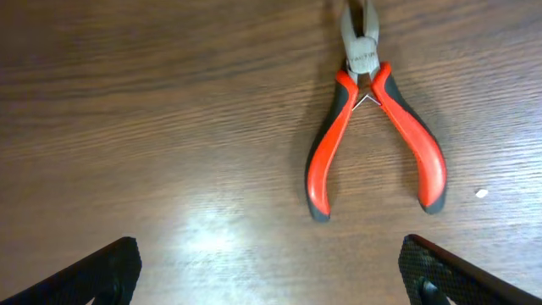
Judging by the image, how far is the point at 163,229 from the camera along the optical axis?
192mm

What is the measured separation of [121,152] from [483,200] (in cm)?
21.0

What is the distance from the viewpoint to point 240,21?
0.130 meters

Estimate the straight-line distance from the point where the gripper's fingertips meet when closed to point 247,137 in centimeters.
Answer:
7.3

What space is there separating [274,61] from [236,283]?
0.159m

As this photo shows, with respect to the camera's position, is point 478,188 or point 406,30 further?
point 478,188

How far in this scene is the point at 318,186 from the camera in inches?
5.65

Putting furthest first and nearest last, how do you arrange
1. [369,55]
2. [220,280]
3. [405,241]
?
1. [220,280]
2. [369,55]
3. [405,241]

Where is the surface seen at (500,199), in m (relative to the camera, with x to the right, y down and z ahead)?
(0.121, 0.025, 0.144)

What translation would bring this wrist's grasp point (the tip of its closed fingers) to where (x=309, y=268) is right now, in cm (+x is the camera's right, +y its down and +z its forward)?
(2.6, 4.4, 8.9)

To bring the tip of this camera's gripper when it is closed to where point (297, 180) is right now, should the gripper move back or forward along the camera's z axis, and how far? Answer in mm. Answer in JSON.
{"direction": "forward", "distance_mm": 64}

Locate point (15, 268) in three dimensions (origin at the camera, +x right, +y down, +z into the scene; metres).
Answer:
(-0.224, 0.101, 0.239)

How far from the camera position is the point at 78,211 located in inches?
7.80

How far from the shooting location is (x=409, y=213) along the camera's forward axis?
0.156m

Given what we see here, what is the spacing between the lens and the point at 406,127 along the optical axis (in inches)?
4.88

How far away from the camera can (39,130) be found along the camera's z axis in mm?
174

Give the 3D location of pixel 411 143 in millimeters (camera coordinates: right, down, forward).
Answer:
(65, -4, 128)

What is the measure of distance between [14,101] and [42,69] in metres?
0.034

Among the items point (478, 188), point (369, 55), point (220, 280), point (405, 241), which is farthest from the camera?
point (220, 280)

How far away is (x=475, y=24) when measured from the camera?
11.5cm

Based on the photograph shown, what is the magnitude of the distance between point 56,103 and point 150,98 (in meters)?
0.064

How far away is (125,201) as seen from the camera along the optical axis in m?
0.187

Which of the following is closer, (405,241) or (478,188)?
(405,241)

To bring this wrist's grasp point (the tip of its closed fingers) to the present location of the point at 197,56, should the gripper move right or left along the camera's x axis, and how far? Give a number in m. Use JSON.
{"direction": "left", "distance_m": 0.037}

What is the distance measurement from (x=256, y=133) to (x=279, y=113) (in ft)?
0.056

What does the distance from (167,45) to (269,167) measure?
0.084m
